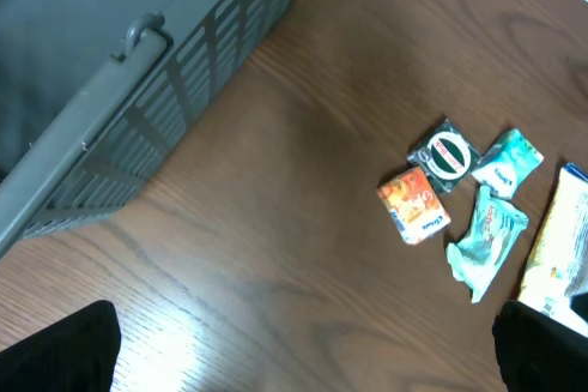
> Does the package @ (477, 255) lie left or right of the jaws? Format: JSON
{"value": "right"}
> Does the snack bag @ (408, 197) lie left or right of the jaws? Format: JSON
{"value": "right"}
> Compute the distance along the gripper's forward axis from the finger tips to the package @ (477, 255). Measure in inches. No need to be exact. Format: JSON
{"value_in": 11}
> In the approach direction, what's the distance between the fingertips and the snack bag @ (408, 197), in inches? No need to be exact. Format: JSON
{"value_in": 12}
